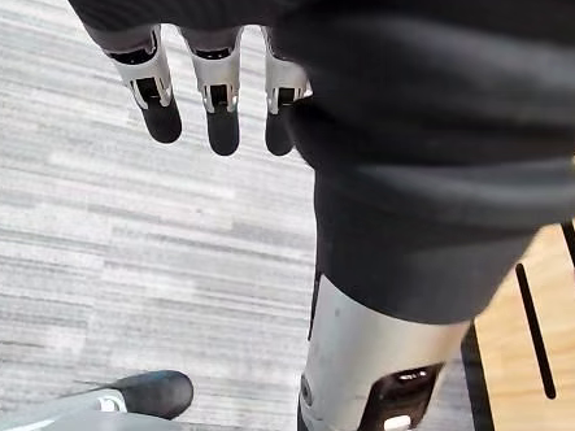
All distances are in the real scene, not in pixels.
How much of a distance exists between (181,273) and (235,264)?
0.088 metres

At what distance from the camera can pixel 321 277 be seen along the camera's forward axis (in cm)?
7.7

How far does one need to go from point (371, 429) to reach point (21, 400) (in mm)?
540

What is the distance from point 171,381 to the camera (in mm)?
491

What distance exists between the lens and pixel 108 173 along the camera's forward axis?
0.626m

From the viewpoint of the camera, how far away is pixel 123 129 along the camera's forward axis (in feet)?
2.198

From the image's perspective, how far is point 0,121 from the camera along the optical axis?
1.991 ft

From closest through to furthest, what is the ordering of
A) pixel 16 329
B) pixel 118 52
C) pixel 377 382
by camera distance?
pixel 377 382 → pixel 118 52 → pixel 16 329

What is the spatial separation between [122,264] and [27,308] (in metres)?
0.135

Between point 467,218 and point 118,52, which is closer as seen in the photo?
point 467,218

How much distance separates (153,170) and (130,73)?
543 millimetres

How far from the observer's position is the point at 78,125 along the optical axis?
2.120 feet

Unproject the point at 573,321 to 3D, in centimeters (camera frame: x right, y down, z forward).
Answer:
(31.1, 11.7, 44.0)

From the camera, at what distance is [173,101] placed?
0.166 meters

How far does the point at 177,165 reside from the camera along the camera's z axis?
26.45 inches

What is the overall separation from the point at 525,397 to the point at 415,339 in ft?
1.759

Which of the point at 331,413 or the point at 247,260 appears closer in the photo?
the point at 331,413

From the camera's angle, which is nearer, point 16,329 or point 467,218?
point 467,218

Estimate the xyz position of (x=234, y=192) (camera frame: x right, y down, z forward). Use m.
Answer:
(-0.095, -0.040, 0.682)

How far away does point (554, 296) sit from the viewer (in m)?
0.471

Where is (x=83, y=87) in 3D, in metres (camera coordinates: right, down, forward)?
(-0.358, -0.224, 0.681)

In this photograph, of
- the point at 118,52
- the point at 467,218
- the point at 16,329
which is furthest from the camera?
the point at 16,329

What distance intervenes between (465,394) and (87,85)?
0.836 meters
